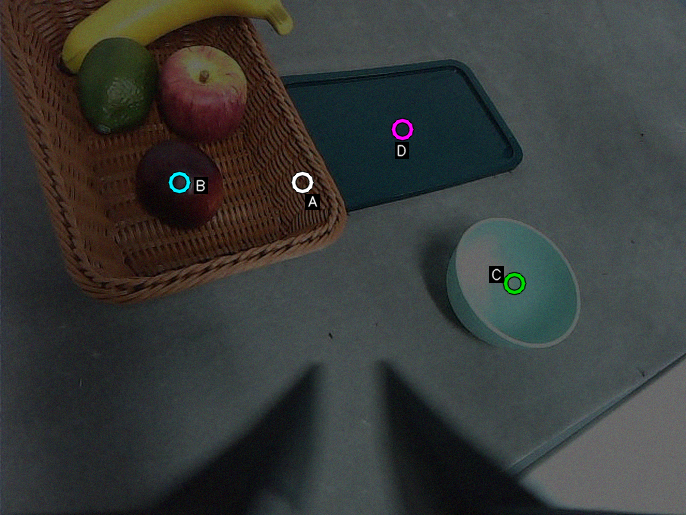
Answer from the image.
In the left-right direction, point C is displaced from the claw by 161 millimetres to the right.
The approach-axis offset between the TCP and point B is 238 millimetres.
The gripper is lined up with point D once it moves 54 millimetres to the right and 17 millimetres up.
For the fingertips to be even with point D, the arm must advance 438 millimetres.
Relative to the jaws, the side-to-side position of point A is 41 millimetres to the left.
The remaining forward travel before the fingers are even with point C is 342 millimetres.
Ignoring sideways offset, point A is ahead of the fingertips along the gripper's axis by 294 millimetres.
